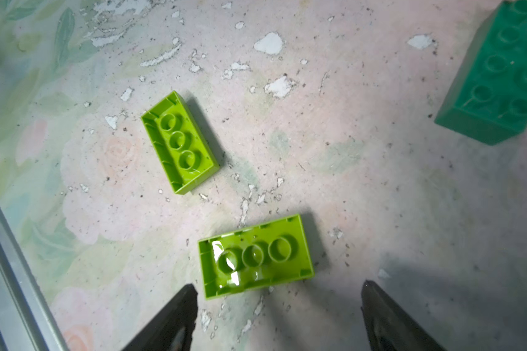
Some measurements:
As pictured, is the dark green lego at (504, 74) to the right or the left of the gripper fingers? Right
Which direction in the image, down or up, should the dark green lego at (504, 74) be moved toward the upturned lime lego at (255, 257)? Down
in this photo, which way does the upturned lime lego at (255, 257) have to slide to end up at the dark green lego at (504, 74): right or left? Right
